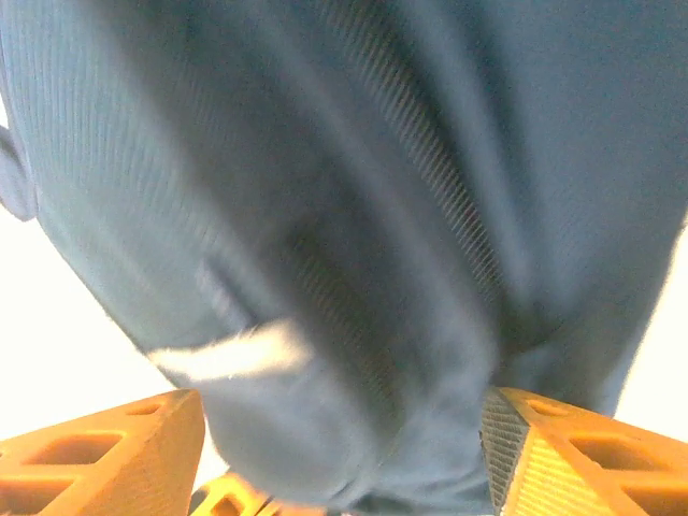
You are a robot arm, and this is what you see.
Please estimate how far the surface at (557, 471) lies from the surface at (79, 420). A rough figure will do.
0.08 m
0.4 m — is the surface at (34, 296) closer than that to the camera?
No
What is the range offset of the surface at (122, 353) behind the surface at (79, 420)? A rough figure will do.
0.60 m
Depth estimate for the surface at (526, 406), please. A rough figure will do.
0.08 m
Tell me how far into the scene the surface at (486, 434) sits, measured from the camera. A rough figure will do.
0.09 m
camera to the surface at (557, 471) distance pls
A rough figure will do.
0.06 m
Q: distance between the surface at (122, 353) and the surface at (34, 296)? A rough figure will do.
0.15 m
